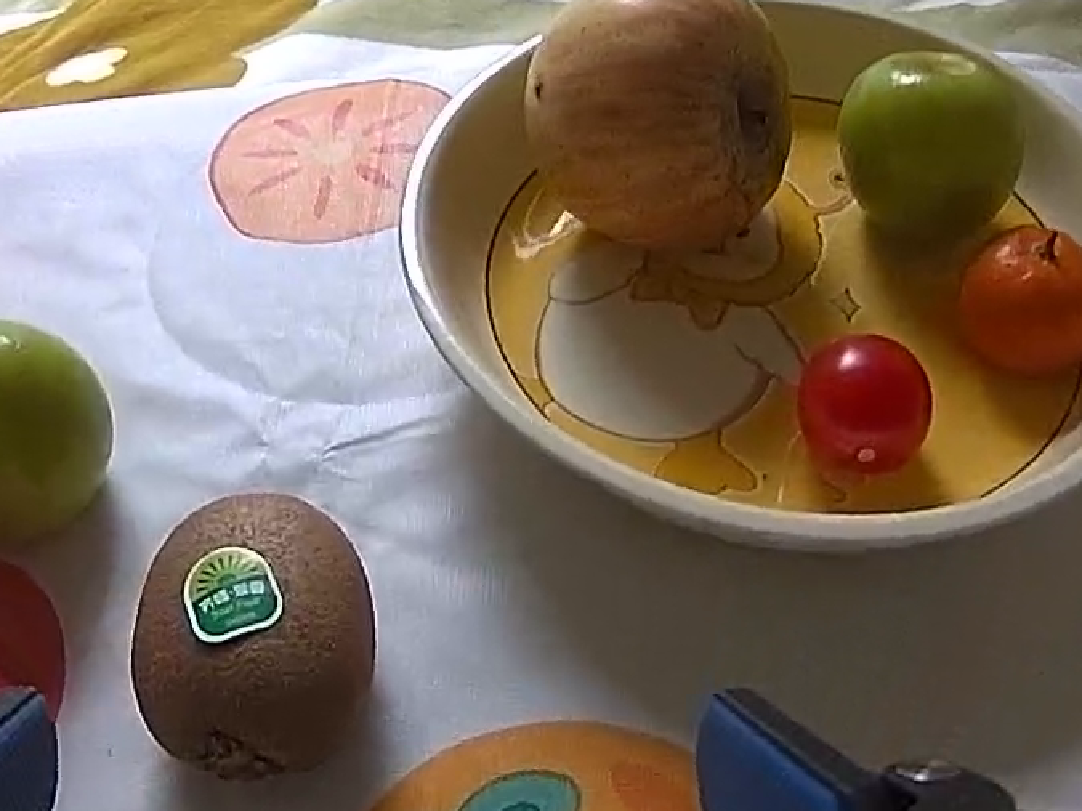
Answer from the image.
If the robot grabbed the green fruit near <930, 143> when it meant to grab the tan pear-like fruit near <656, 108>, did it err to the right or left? right
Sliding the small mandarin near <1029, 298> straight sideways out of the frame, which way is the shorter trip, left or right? right
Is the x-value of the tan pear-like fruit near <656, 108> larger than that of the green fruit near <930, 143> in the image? no
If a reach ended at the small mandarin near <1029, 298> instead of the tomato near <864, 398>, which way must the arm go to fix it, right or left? left
